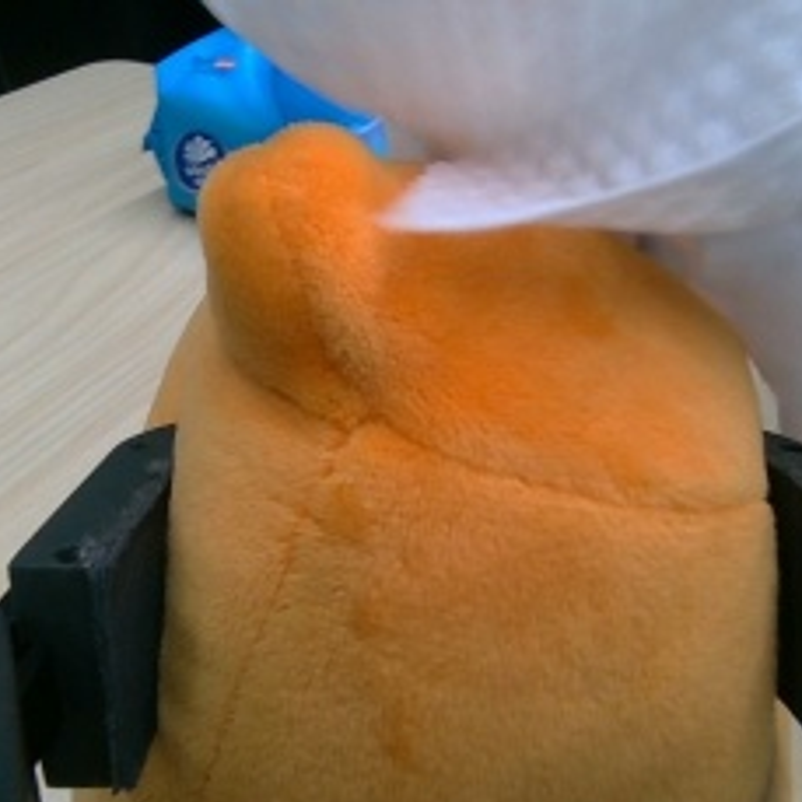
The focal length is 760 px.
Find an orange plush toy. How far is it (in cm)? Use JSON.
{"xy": [471, 579], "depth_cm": 6.6}
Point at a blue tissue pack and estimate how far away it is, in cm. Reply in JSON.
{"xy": [225, 120], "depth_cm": 32.6}
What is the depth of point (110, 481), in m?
0.082
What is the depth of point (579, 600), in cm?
6.6
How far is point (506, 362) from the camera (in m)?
0.070
